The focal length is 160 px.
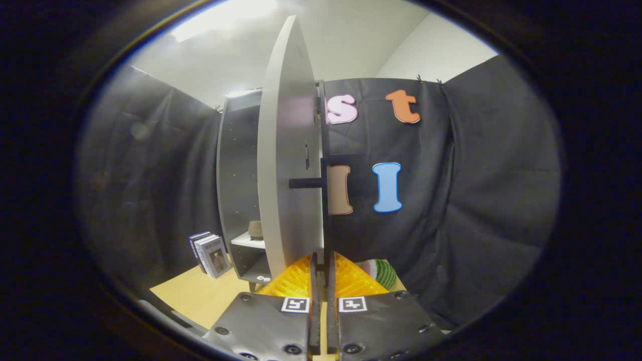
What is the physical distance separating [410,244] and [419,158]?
1.864ft

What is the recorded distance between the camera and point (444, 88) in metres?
0.633

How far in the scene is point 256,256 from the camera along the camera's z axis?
2.229ft

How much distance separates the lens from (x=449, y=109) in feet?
2.155

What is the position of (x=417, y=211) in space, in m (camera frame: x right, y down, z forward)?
(0.490, 0.149, 0.776)

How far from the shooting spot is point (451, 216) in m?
0.705

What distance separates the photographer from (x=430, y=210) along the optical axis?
77.4 centimetres

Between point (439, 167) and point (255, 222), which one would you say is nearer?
point (255, 222)

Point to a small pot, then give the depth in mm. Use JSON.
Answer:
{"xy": [255, 229], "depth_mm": 520}

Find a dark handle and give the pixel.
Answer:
(306, 183)

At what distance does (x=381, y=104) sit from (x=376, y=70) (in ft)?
4.664

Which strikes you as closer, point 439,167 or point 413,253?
point 439,167

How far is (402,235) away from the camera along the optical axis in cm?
81.5

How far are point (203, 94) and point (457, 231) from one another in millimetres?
3326

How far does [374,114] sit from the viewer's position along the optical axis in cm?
77.8

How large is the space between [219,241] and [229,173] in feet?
1.504

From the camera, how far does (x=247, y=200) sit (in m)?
0.654

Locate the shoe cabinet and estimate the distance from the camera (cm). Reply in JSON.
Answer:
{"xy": [238, 175], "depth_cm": 59.5}

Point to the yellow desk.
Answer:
[195,296]

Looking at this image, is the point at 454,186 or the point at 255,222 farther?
the point at 454,186

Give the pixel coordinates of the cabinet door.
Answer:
[288,151]

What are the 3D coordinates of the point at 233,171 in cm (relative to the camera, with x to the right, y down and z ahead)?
(-35.2, -6.7, 55.8)
